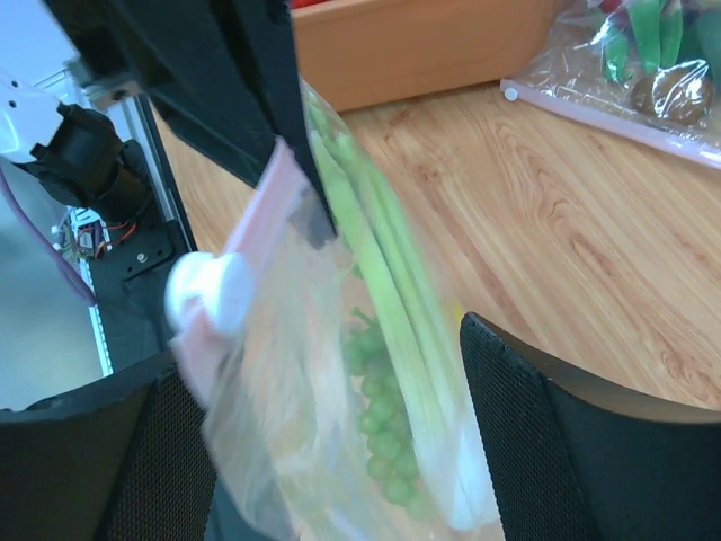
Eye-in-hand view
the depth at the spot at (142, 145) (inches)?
Approximately 23.0 inches.
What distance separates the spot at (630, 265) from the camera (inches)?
Around 16.0 inches.
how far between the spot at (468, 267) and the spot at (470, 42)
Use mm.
Estimated: 224 millimeters.
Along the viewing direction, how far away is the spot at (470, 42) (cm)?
Roughly 42.9 centimeters.
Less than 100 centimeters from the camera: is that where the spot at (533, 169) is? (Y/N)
Y
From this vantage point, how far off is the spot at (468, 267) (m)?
Around 0.437 meters.
